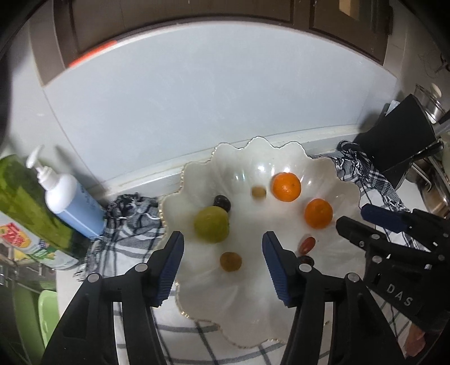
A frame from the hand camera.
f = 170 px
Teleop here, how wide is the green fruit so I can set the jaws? about 0.044 m
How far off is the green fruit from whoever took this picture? about 0.208 m
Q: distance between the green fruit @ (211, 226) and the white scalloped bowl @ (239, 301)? about 0.102 m
